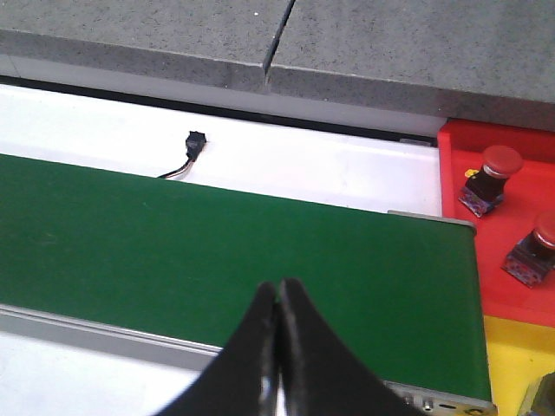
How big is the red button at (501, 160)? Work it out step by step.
Real span ≈ 3.6 cm
Opposite edges: (484, 160), (522, 160)
Apparent span = 522 - 484 = 38 px
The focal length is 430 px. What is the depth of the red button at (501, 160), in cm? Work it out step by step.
Distance = focal length · real span / apparent span = 430 · 3.6 / 38 = 40.7 cm
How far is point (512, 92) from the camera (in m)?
0.460
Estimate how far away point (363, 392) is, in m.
0.064
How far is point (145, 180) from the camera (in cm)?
41.3
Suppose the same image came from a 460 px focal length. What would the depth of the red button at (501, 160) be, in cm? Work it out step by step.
Distance = focal length · real span / apparent span = 460 · 3.6 / 38 = 43.6 cm
